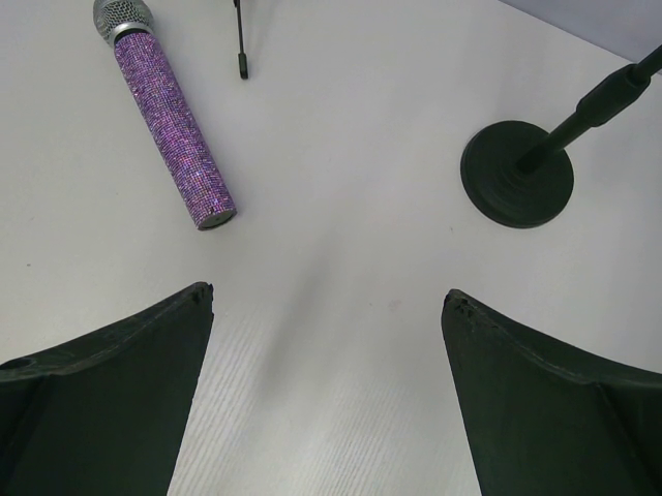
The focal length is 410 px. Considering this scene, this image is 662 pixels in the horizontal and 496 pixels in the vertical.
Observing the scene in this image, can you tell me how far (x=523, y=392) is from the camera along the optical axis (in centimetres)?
8.5

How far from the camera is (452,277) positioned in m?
0.362

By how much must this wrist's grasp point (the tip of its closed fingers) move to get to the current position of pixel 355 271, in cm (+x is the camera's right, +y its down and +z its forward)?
(2.3, 0.3, 20.5)

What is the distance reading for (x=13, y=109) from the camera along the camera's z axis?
36.3 centimetres

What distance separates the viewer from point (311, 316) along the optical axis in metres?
0.341

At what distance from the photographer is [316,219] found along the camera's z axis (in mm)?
364

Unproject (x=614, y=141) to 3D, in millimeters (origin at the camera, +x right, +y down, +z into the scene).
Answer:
(296, -112, 419)

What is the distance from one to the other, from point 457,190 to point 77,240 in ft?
1.120

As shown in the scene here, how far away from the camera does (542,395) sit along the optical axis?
0.254 feet

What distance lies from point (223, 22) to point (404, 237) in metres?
0.286

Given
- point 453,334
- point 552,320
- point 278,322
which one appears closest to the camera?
point 453,334

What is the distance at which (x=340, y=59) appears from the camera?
41.2cm

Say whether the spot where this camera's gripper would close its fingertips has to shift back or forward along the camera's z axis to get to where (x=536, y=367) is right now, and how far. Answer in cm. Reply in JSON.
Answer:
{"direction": "back", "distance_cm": 7.0}

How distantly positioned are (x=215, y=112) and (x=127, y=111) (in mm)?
80

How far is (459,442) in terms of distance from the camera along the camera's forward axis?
1.069ft

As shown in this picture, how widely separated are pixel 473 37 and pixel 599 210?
8.86 inches

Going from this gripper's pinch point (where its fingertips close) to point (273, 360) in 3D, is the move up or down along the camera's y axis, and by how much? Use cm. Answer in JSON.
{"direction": "down", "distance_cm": 7.3}

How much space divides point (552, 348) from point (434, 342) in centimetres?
26.6

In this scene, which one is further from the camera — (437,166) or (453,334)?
(437,166)

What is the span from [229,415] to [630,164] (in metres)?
0.456

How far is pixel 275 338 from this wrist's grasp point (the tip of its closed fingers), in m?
0.197

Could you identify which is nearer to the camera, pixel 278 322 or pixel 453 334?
pixel 453 334

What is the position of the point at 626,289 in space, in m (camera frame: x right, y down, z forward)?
(0.276, 0.040, 0.376)

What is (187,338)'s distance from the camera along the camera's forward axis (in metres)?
0.125

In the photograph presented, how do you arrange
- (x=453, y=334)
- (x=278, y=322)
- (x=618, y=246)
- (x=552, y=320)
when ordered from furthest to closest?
(x=618, y=246), (x=552, y=320), (x=278, y=322), (x=453, y=334)

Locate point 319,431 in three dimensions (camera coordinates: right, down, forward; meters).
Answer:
(-0.011, 0.145, 0.318)

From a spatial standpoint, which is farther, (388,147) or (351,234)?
(388,147)
